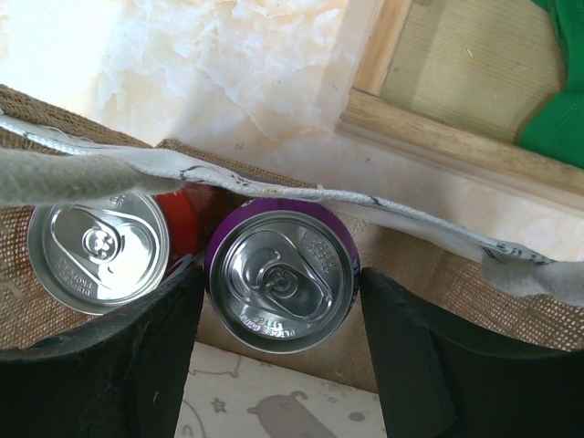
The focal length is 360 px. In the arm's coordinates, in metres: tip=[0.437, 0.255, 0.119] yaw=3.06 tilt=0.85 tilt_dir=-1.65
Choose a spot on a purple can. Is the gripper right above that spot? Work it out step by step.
Purple can: pixel (281, 278)
Going straight down, the gripper lands at: (282, 270)
Offset right in the picture ≈ 0.000 m
Offset up in the picture ≈ 0.000 m
Picture right, in the arm's axes = (cos(yaw), sin(yaw)) = (cos(3.06), sin(3.06)) = (-0.997, 0.082)
Picture up, in the arm's axes = (-sin(yaw), cos(yaw)) = (-0.082, -0.997)
Move = offset right × picture right + offset up × picture up = 0.000 × (-0.997, 0.082) + 0.000 × (-0.082, -0.997) = (0.000, 0.000) m
New position = tip + move = (0.437, 0.255) + (0.000, 0.000) = (0.437, 0.255) m
Length of the move = √(0.000² + 0.000²) = 0.000 m
Lined up (within 0.02 m)? 0.000 < 0.02, so yes
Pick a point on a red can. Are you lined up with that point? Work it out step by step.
Red can: pixel (99, 245)
Going straight down, the gripper lands at: (282, 270)
Offset right in the picture ≈ -0.067 m
Offset up in the picture ≈ 0.013 m
Picture right, in the arm's axes = (cos(yaw), sin(yaw)) = (cos(3.06), sin(3.06)) = (-0.997, 0.082)
Picture up, in the arm's axes = (-sin(yaw), cos(yaw)) = (-0.082, -0.997)
Move = offset right × picture right + offset up × picture up = -0.067 × (-0.997, 0.082) + 0.013 × (-0.082, -0.997) = (0.066, -0.018) m
New position = tip + move = (0.437, 0.255) + (0.066, -0.018) = (0.503, 0.237) m
Length of the move = √(0.066² + (-0.018)²) = 0.068 m
Lined up (within 0.02 m)? 0.068 ≥ 0.02, so no
